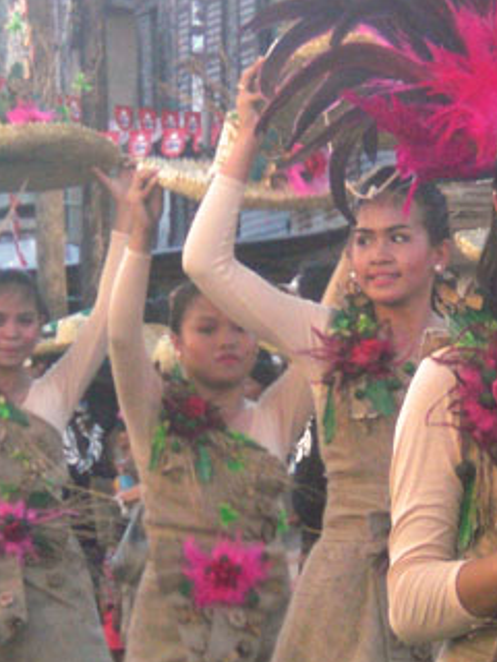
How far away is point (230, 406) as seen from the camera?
22.8ft

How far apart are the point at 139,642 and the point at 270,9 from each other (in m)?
3.03

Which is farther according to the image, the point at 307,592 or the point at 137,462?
the point at 137,462

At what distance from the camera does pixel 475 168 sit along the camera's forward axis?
12.9 feet

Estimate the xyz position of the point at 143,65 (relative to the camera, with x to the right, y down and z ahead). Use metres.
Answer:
(-1.36, -3.47, 33.21)

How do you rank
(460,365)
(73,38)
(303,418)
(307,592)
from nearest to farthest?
(460,365) < (307,592) < (303,418) < (73,38)

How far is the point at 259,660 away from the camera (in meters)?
6.59

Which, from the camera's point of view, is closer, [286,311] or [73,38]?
[286,311]

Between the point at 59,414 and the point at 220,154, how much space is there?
1.78m

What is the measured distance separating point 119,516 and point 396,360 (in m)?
3.11

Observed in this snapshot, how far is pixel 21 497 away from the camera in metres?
7.55

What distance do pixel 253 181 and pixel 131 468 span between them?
647 cm

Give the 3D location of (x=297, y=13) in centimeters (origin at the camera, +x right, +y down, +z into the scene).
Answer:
(8, -50, 398)

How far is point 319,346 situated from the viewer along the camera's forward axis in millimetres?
6027

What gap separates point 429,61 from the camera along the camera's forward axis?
3915 mm

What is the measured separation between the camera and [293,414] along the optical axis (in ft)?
22.8

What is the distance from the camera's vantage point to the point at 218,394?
6.95m

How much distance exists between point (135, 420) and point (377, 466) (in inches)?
42.9

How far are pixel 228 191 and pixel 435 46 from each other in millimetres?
2078

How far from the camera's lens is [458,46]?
12.8 feet

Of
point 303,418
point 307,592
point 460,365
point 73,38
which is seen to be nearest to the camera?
point 460,365

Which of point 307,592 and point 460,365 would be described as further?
point 307,592

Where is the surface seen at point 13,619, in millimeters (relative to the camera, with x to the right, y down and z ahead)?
(-677, 833, 7425)
